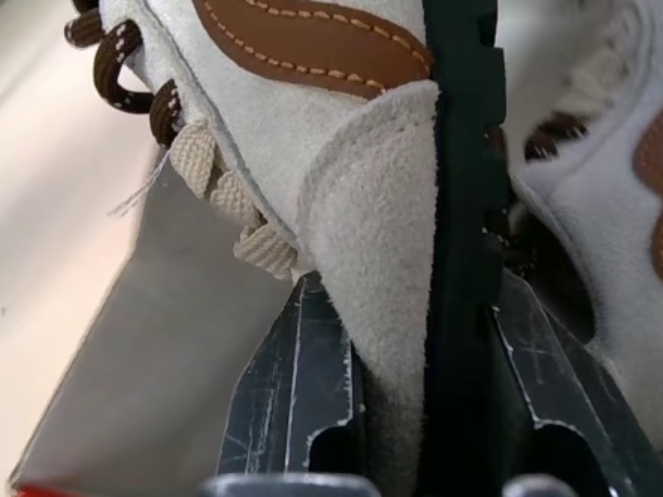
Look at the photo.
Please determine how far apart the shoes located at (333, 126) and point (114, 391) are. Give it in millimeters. 91 millimeters
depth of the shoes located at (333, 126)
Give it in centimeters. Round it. 8 centimeters
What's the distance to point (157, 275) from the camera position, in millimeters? 142 millimeters
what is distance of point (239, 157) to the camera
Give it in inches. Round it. 4 inches
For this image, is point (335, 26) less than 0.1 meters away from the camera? Yes
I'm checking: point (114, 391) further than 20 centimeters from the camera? No
